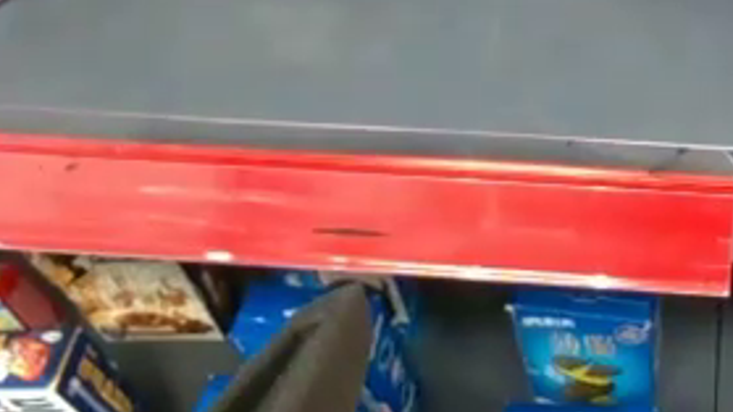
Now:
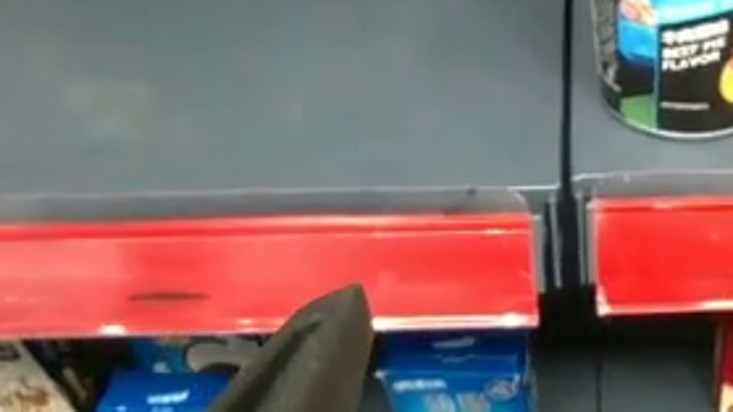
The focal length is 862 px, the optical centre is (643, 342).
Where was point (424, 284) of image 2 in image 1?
[617, 243]
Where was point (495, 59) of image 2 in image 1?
[699, 0]
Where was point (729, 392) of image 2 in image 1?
out of view
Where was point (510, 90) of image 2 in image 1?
[717, 37]
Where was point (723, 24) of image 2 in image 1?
out of view
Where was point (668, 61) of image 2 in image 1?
out of view
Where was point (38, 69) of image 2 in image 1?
out of view
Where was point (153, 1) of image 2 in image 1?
out of view
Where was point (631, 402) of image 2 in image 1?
out of view
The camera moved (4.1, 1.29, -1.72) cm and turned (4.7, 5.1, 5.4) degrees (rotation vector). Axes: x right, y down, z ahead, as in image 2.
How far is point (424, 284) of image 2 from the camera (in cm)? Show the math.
Same point in image 1: (617, 243)
Lens distortion: small
Corrected for the turn = (617, 243) rotated by (-4.7, -5.1, -5.4) degrees = (534, 320)
Disparity in x = 534 - 424 = 110 px
Pixels from centre = 534 - 643 = -109 px
Depth = (focal length * move right - pixels from centre * move ahead) / disparity = (862 * 4.1 - (-109) * (-1.72)) / 110 = (3534.2 - 187.48) / 110 = 3346.72 / 110 = 30.4 cm
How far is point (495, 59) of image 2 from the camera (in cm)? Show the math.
Same point in image 1: (699, 0)
Lens distortion: small
Corrected for the turn = (699, 0) rotated by (-4.7, -5.1, -5.4) degrees = (594, 79)
Disparity in x = 594 - 495 = 99 px
Pixels from centre = 594 - 643 = -49 px
Depth = (focal length * move right - pixels from centre * move ahead) / disparity = (862 * 4.1 - (-49) * (-1.72)) / 99 = (3534.2 - 84.28) / 99 = 3449.92 / 99 = 34.8 cm
